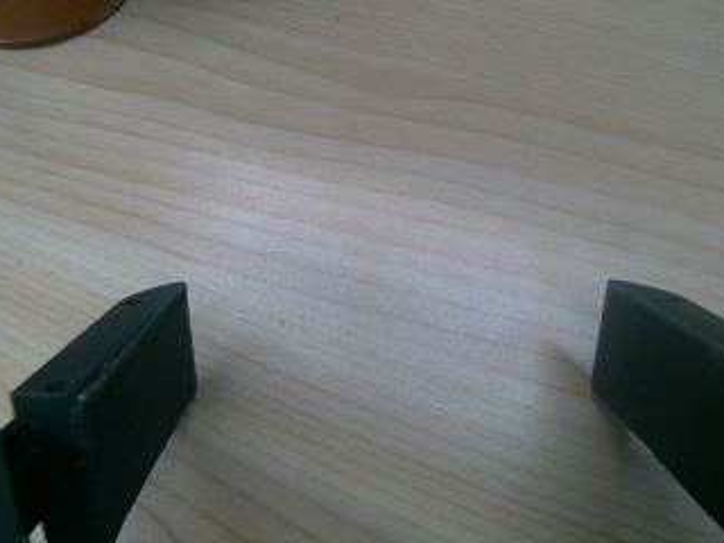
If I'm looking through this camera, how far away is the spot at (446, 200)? Looks like 9.1 cm.
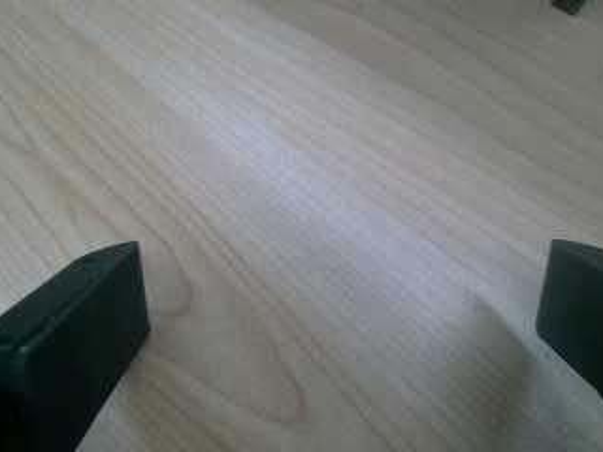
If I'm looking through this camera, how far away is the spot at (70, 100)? Looks like 13.8 cm.
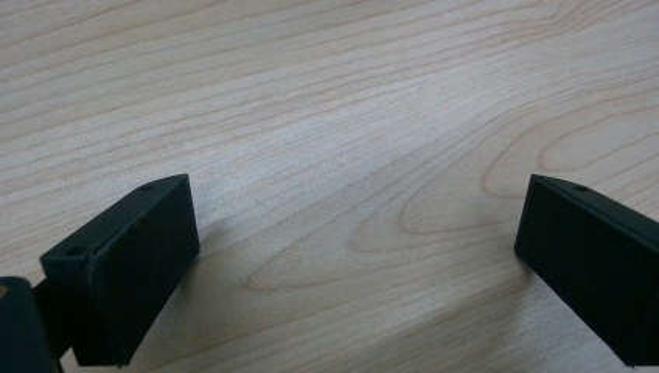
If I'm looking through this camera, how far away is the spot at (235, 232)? Looks like 10.8 cm.
